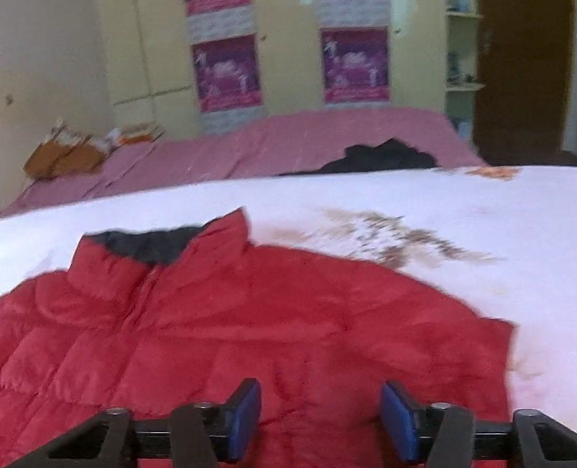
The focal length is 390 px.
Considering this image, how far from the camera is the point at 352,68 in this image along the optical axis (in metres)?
2.061

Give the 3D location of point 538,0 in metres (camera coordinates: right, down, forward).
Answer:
(1.639, -1.715, 1.966)

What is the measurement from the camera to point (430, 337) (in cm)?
22.2

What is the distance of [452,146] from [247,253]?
1.162 meters

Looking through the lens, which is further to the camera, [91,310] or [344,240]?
[344,240]

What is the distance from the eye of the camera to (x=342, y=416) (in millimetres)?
189

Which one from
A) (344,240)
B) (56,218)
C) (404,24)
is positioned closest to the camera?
(344,240)

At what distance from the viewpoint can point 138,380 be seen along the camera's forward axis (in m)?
0.219

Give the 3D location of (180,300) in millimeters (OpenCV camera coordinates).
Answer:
(-80, 47, 279)

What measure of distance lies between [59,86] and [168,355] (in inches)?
77.39

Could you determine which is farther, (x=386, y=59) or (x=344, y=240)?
(x=386, y=59)

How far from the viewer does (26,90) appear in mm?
1410

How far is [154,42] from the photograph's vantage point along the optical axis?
2.016 meters

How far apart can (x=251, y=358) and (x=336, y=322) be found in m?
0.060

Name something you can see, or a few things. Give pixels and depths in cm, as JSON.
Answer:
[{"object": "dark garment", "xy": [385, 155], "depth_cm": 100.8}, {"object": "collar", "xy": [146, 244], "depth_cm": 36.8}, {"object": "jacket", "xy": [242, 340], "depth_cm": 24.2}]

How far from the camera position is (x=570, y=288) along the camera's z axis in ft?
0.858

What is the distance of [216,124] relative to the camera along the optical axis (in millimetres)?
2256

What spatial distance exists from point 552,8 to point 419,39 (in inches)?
47.84
